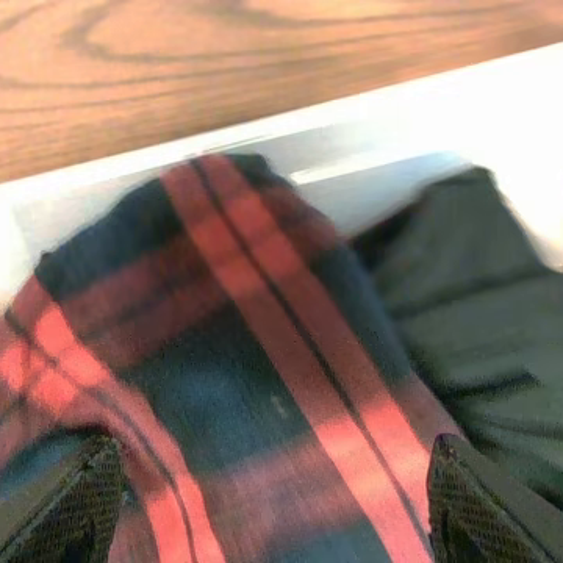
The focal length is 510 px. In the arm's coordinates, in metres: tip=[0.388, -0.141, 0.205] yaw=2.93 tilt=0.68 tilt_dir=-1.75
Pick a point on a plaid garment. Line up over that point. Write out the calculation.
Plaid garment: at (260, 360)
Where the gripper would land: (263, 433)
Offset right in the image ≈ -0.001 m
Offset up in the image ≈ 0.025 m
Image right, in the arm's axes = (cos(yaw), sin(yaw)) = (cos(2.93), sin(2.93)) = (-0.978, 0.210)
Image up, in the arm's axes = (-sin(yaw), cos(yaw)) = (-0.210, -0.978)
Move = offset right · image right + offset up · image up = -0.001 · (-0.978, 0.210) + 0.025 · (-0.210, -0.978) = (-0.004, -0.025) m
Target = tip + move = (0.388, -0.141) + (-0.004, -0.025) = (0.384, -0.166) m
Length of the move = √((-0.004)² + (-0.025)²) = 0.025 m
Lined up before the move (within 0.02 m)? 0.025 ≥ 0.02, so no
